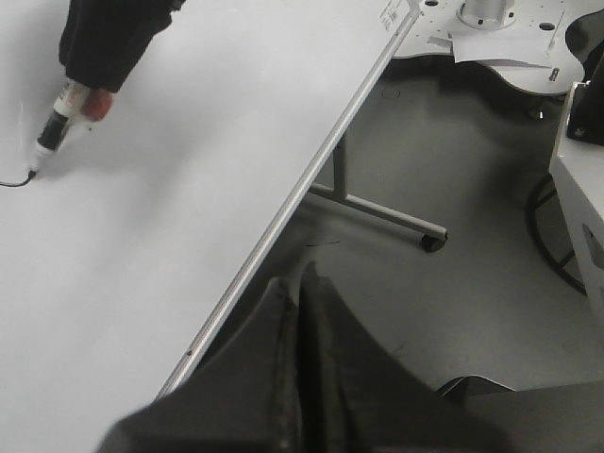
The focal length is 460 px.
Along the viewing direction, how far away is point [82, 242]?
35.6 cm or so.
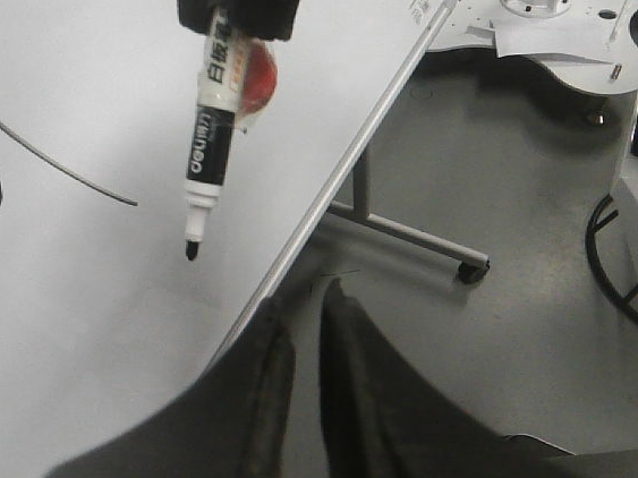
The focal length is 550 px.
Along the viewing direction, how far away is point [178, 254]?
42.7 cm or so.
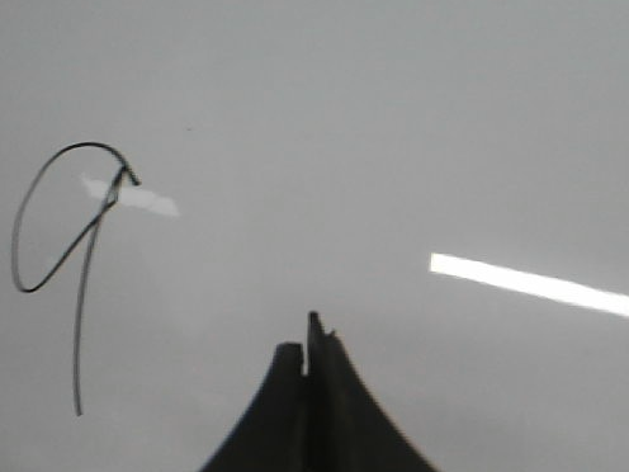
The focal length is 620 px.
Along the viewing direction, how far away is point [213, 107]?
39.9 cm or so.
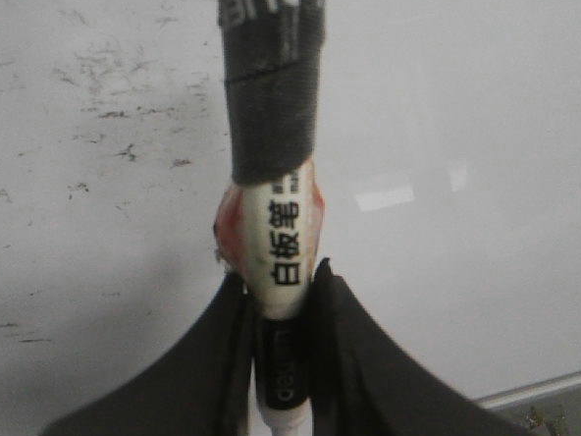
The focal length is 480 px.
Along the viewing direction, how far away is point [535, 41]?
19.2 cm or so.
